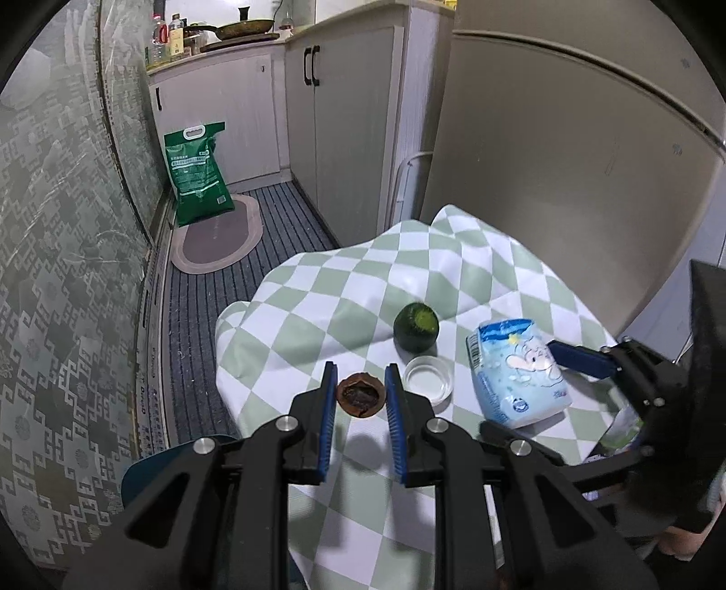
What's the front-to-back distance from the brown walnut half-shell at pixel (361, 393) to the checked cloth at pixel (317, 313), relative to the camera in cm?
7.2
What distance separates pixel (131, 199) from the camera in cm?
58.3
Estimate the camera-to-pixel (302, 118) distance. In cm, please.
82.9
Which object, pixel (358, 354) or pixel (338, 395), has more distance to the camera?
pixel (358, 354)
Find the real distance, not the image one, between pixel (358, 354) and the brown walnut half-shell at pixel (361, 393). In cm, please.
6.2
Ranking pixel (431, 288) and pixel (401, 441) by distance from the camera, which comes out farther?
pixel (431, 288)
